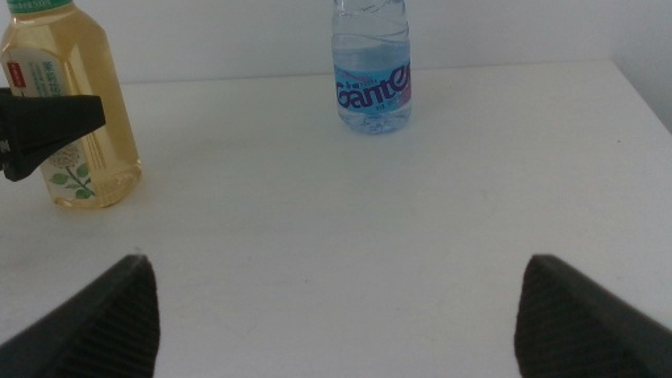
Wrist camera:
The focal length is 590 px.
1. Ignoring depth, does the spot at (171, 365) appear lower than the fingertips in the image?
Yes.
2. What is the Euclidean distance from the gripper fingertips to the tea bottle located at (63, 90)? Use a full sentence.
Distance from the claw tips to the tea bottle located at (63, 90) is estimated at 33.4 cm.
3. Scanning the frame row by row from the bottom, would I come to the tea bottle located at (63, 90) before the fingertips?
No.
